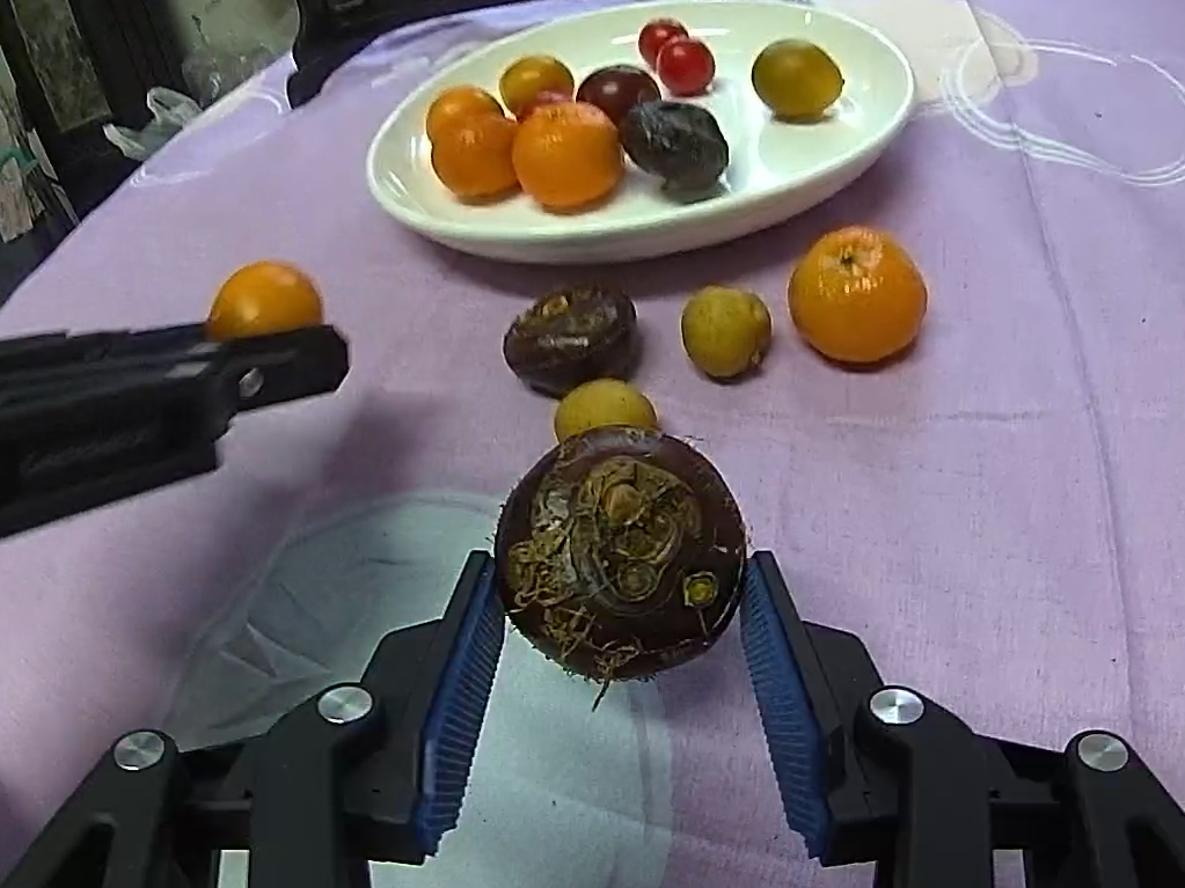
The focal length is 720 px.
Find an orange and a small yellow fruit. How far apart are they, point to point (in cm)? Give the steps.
Orange: at (854, 288), depth: about 19.8 cm
Small yellow fruit: at (725, 325), depth: about 20.8 cm
Offset in the image plane: about 3.8 cm
Depth offset = 20.8 - 19.8 = 1.0 cm
Distance = sqrt(offset in the image plane^2 + depth offset^2) = sqrt(3.8^2 + 1.0^2) = 3.9 cm
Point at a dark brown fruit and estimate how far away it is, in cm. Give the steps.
Position in the image: (622, 544)
Edge pixels: (534, 467), (712, 644)
Size in the image = sqrt((712 - 534)^2 + (644 - 467)^2) = 251 px
Physical size: about 4.1 cm
Depth = focal length * physical size / size in the image = 720 * 4.1 / 251 = 11.8 cm
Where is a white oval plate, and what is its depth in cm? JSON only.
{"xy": [539, 236], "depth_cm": 22.9}
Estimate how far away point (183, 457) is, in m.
0.104
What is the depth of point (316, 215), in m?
0.352
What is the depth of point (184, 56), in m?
1.309
